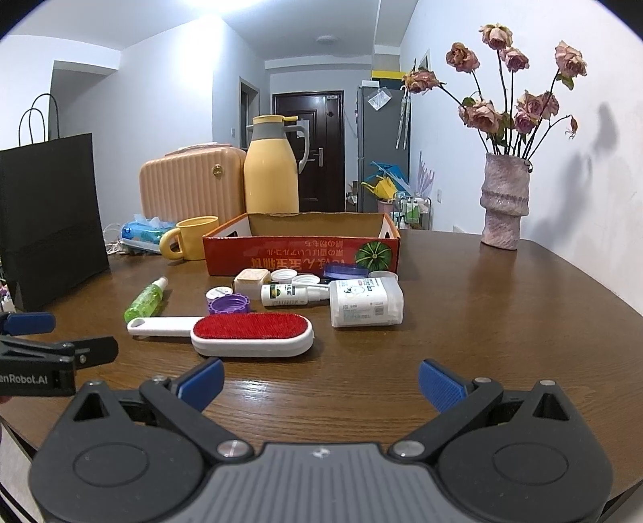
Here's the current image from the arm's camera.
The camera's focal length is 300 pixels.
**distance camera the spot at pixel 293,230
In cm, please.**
68.9cm

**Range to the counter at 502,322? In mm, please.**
351mm

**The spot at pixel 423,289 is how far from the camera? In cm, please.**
45.2cm

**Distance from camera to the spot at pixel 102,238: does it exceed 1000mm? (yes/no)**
No

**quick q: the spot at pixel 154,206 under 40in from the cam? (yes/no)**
Yes

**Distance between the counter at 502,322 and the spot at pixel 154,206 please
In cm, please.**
84.3cm

